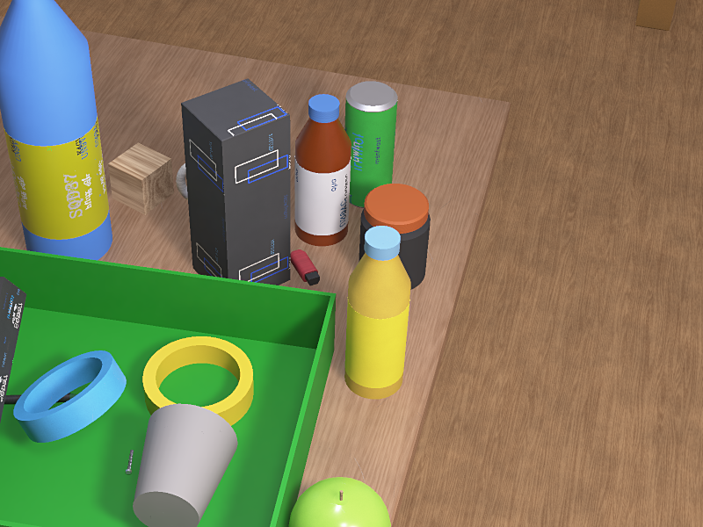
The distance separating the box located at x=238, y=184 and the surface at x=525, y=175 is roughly 1348mm.
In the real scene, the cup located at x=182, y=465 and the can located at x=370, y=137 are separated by 437mm, point to point.
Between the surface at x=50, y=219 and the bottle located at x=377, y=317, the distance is 358mm.
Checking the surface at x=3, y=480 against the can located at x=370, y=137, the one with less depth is the surface at x=3, y=480.
